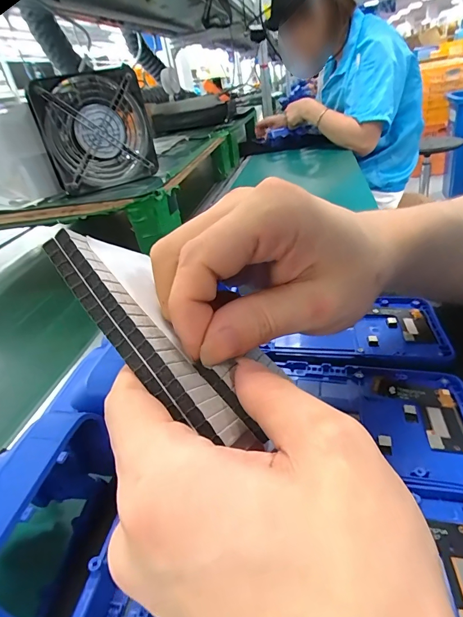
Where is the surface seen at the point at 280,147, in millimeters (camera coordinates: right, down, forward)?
(167, -554, 1259)

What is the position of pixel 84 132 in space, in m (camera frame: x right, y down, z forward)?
(-0.210, -0.251, 0.521)

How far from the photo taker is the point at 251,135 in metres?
1.353

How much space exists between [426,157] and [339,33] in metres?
1.330

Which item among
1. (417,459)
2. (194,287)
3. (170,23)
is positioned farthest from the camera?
(170,23)

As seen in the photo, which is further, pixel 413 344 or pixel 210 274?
pixel 413 344

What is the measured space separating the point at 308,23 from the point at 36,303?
105.5 centimetres

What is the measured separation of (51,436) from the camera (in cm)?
16.7

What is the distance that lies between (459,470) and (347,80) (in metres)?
1.145

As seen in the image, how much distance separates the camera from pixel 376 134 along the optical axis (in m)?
1.046

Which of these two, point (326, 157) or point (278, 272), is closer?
point (278, 272)

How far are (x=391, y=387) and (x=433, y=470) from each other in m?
0.053

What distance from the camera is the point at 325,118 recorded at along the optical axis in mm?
1085

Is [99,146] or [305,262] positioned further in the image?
[99,146]

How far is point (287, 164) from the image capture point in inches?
40.91

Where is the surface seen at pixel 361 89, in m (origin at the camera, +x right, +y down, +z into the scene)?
(0.356, -0.601, 1.007)

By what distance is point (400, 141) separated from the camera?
112.6 cm

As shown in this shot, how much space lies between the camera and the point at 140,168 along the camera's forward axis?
0.580m

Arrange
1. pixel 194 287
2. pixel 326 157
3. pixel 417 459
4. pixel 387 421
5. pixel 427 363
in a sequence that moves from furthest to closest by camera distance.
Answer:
pixel 326 157
pixel 427 363
pixel 387 421
pixel 417 459
pixel 194 287

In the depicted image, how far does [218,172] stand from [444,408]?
33.65 inches

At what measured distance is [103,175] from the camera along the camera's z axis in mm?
554

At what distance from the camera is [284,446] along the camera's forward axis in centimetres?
11.3

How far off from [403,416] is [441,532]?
0.064 metres
